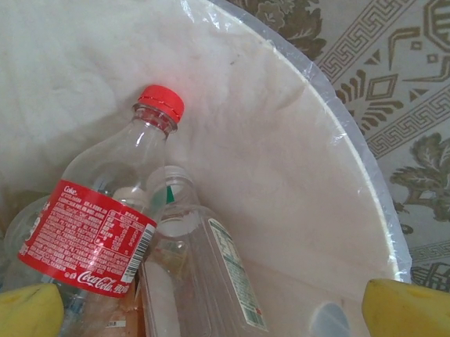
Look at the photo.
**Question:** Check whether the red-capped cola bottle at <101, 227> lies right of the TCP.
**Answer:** Nope.

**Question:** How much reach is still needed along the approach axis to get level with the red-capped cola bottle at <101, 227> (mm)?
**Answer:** Only counting the approach direction, the red-capped cola bottle at <101, 227> is forward of the fingertip plane by 60 mm.

